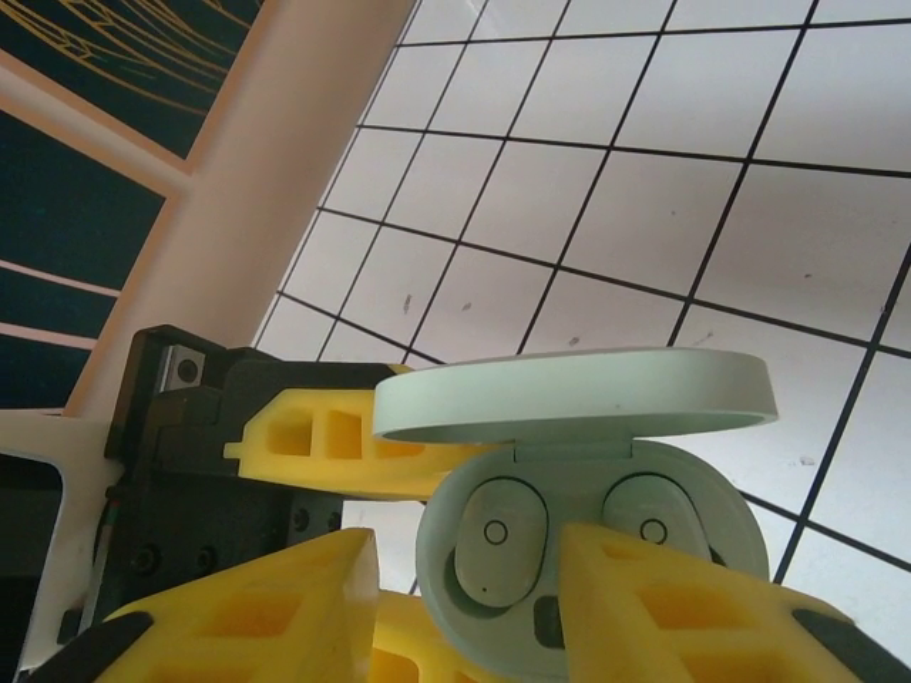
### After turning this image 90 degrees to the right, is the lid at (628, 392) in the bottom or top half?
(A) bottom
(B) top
A

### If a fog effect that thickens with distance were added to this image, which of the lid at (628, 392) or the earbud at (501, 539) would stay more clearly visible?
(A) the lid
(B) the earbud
A

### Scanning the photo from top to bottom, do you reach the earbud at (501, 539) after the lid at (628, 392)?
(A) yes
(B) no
A

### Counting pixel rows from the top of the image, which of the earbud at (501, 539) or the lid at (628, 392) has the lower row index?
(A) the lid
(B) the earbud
A

